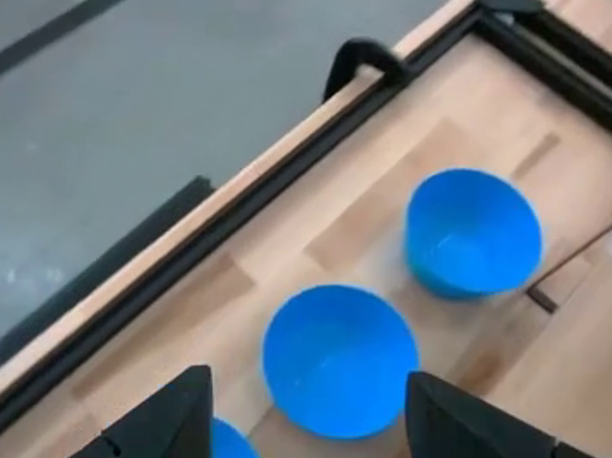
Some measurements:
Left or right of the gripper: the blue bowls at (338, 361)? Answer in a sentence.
From the hand's current position, the blue bowls at (338, 361) is to the right.
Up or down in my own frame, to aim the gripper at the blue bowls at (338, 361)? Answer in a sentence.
In the gripper's own frame, the vertical direction toward the blue bowls at (338, 361) is down.
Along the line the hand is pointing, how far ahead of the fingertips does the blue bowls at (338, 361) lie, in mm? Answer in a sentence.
Counting only the direction the gripper points, the blue bowls at (338, 361) is ahead of the jaw tips by 326 mm.
